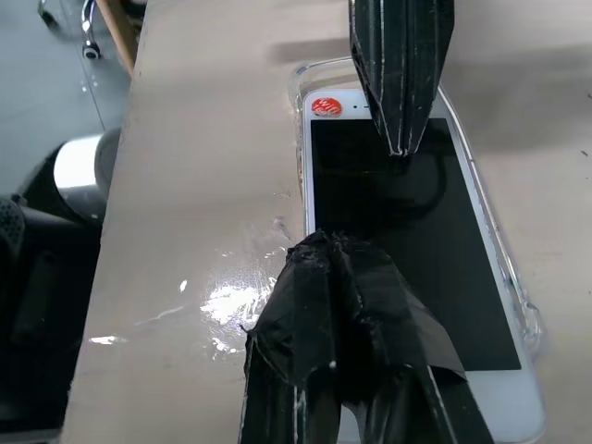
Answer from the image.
Input: Looking at this photo, what's the depth of point (496, 76)? Roughly is fine.
Output: ~14 centimetres
Input: If you measured straight from point (544, 238) to point (65, 216) with a ruler, what would you get? Roughly is fine.
Output: ~31 centimetres
Input: How far away from the viewer does point (111, 277) sit? Roughly is fine.
Output: ~13 centimetres
Input: Tell me how far into the scene point (549, 309) sits, measured from the camera. Roughly is fine.
Output: ~11 centimetres
